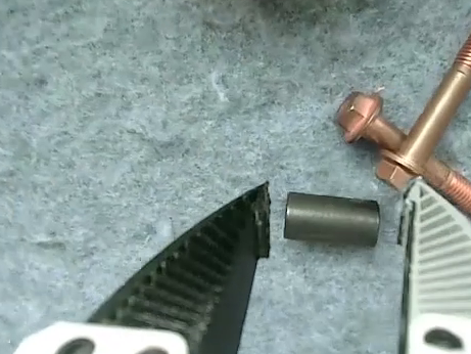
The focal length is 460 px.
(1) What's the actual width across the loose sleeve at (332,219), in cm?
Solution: approx. 1.7 cm
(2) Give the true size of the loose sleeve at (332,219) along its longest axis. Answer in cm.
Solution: approx. 3.4 cm
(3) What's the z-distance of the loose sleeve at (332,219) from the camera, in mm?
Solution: approx. 167 mm
